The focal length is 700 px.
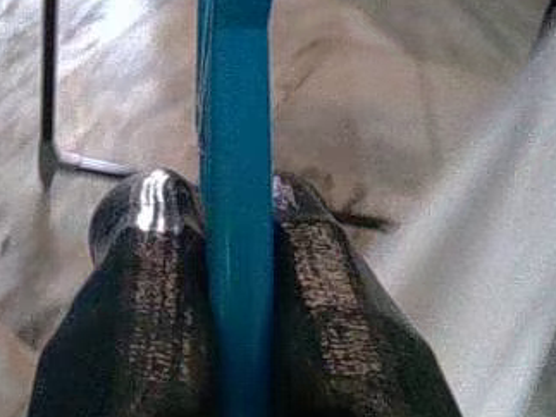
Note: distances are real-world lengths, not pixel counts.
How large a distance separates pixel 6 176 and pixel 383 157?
0.524 metres

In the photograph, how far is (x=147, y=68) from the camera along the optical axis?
1067 millimetres

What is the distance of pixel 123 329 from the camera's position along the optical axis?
0.060 meters

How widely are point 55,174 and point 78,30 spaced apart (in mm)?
302

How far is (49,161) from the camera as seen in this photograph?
0.925 metres

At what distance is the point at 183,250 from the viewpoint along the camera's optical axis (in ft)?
0.229

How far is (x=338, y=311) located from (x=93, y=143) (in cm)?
93.9

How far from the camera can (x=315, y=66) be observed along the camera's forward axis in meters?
1.119

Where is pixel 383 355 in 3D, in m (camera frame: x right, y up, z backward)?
(0.009, -0.013, -0.063)

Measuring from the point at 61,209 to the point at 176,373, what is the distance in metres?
0.868

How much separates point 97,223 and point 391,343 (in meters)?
0.037

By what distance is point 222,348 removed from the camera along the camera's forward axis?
0.216 ft

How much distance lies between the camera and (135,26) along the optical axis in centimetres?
112.0

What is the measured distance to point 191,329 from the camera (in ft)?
0.206

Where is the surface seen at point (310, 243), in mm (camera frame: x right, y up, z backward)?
(3, -4, -73)

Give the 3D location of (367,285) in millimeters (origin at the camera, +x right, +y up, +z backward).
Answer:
(8, -7, -70)

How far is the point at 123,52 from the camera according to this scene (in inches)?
42.52
